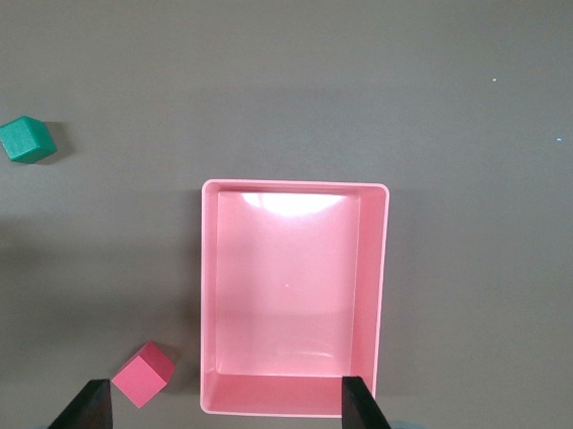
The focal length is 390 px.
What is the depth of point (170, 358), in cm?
63.3
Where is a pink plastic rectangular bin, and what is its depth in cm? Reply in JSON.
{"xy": [294, 253], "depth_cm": 60.4}
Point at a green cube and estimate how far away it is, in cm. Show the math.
Position in the image: (24, 137)
Edges: (5, 150), (47, 130)
Size in the image = √((47 - 5)² + (150 - 130)²) = 47 px
Physical size ≈ 6.4 cm
Distance = focal length · physical size / size in the image = 390 · 6.4 / 47 = 53.1 cm
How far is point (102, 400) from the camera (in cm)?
14.0
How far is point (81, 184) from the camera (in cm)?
60.0
